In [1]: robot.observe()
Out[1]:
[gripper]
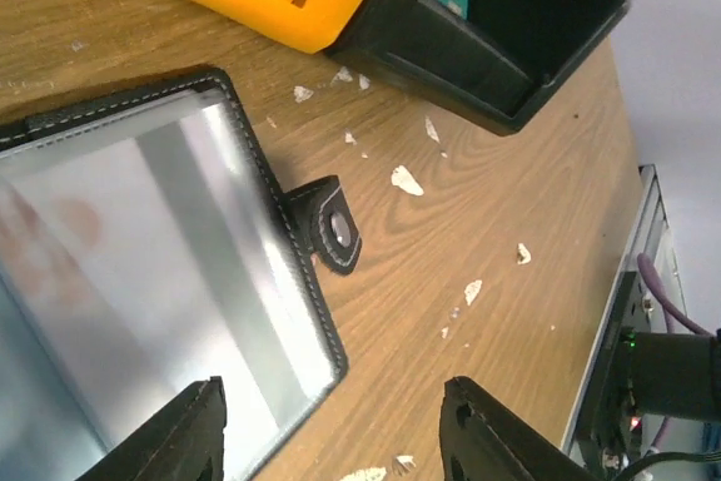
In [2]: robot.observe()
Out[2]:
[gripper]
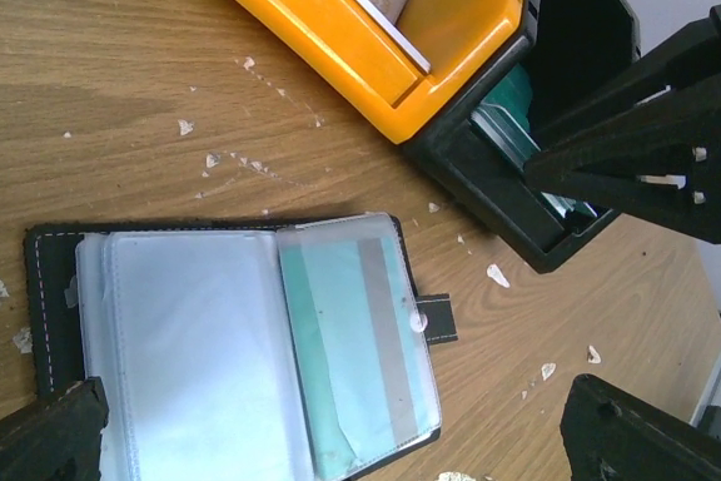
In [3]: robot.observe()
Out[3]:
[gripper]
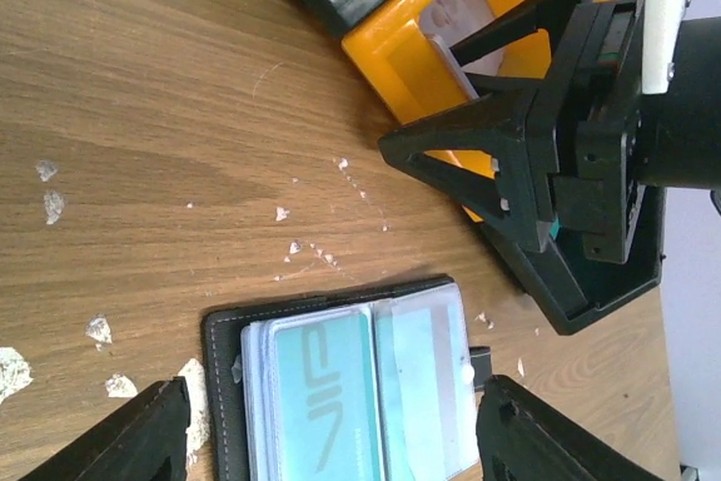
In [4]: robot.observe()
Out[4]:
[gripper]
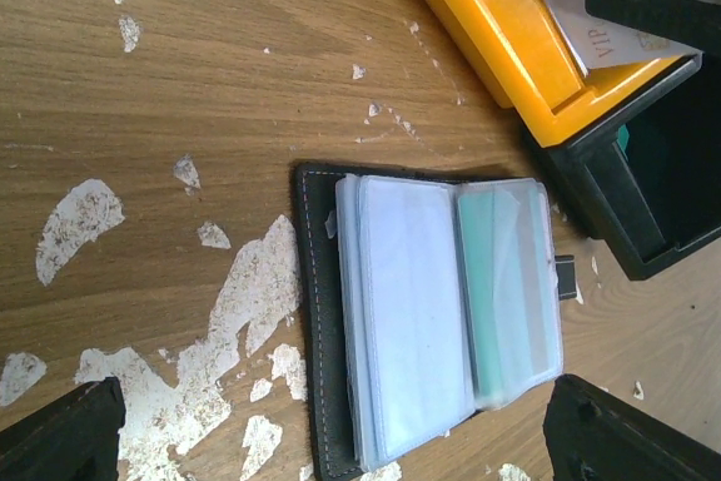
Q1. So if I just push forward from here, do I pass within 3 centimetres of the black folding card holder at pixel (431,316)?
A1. no

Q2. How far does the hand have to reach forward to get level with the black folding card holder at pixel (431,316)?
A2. 8.1 centimetres

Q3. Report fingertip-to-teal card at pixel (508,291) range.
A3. 14.3 centimetres

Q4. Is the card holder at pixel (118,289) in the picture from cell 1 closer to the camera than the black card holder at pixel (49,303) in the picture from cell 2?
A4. yes

